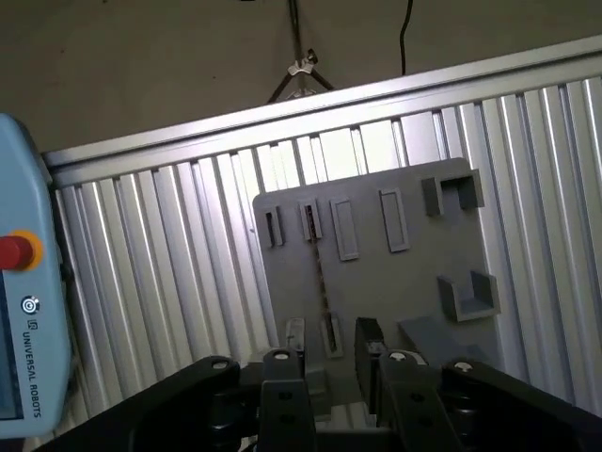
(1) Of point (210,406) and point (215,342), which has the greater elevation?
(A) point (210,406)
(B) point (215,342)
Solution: A
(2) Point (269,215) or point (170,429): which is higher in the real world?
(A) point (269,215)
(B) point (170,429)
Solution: B
